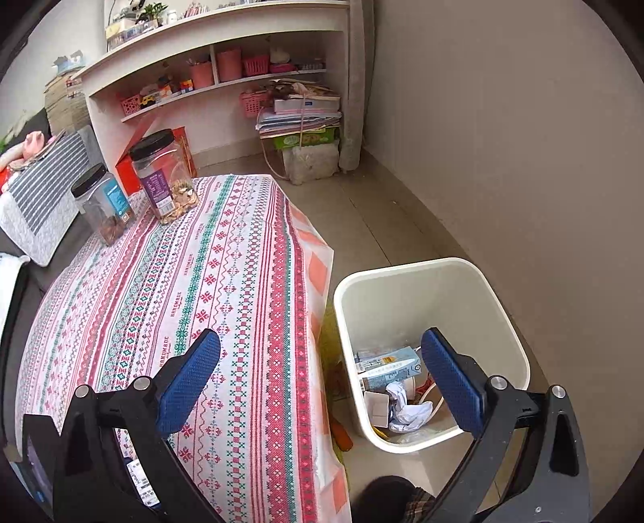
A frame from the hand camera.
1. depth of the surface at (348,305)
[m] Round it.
0.33 meters.
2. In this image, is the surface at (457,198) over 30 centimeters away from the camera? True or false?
True
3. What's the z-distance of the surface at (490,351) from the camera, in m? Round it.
It's roughly 0.28 meters from the lens.
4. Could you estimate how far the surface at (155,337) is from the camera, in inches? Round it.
It's 10 inches away.
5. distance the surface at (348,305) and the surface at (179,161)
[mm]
Approximately 386 millimeters.
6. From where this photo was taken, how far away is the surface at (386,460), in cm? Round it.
I'd estimate 34 centimeters.
